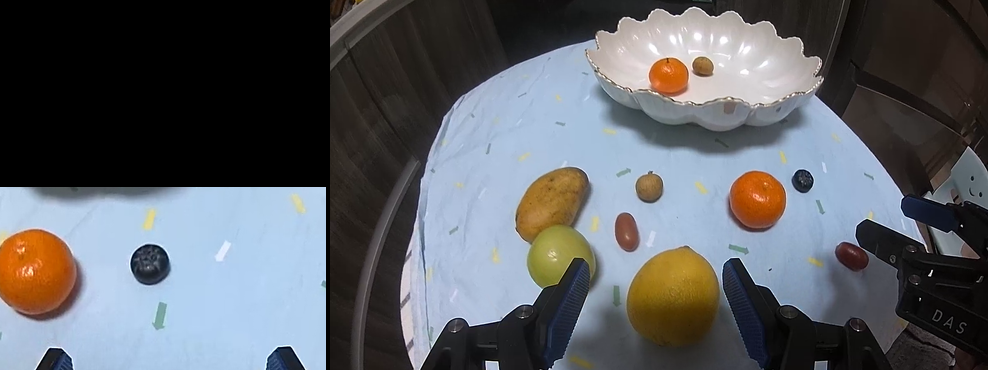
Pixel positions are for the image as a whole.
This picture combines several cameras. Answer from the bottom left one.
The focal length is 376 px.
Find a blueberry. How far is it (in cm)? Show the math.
Pixel: (150, 264)
Edge pixels: (141, 246), (159, 282)
Span in the image = √((159 - 141)² + (282 - 246)²) = 40 px
Actual span ≈ 2.2 cm
Distance = focal length · actual span / span in the image = 376 · 2.2 / 40 = 20.7 cm
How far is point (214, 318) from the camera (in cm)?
19.1
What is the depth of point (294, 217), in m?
0.22
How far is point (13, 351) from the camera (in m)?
0.18
